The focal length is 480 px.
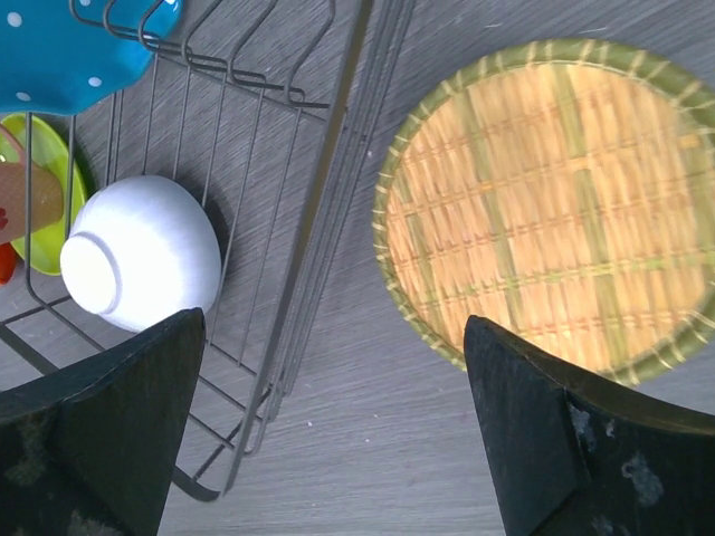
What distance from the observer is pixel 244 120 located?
33.3 centimetres

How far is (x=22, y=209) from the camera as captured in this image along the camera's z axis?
40.0 cm

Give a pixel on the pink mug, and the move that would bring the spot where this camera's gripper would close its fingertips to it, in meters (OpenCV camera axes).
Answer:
(20, 199), offset (-0.277, -0.076, 0.247)

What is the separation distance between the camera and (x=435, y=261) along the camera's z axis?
281mm

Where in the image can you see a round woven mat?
(568,206)

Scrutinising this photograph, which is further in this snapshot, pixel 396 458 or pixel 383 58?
pixel 396 458

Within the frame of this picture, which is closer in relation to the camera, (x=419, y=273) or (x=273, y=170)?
(x=419, y=273)

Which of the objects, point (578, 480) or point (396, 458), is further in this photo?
point (396, 458)

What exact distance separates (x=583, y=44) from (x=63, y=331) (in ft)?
1.757

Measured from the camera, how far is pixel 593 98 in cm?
22.4

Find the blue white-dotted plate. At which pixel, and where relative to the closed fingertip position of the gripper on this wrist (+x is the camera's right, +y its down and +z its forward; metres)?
[9,45], offset (-0.184, -0.141, 0.108)

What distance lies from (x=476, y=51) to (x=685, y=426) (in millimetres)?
235

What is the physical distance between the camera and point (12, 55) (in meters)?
0.260

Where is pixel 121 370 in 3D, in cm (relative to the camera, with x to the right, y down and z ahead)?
(-4.7, 2.0, 9.4)

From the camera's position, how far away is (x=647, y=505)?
6.3cm

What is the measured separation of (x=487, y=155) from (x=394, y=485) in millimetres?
243

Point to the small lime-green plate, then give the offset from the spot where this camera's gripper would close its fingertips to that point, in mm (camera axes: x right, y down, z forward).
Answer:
(47, 145), offset (-270, -127, 271)

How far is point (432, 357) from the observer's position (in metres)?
0.314

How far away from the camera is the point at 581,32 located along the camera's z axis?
233 mm

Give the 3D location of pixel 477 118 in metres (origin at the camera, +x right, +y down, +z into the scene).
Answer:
(0.061, -0.076, 0.249)

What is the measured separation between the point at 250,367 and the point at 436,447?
0.159 metres
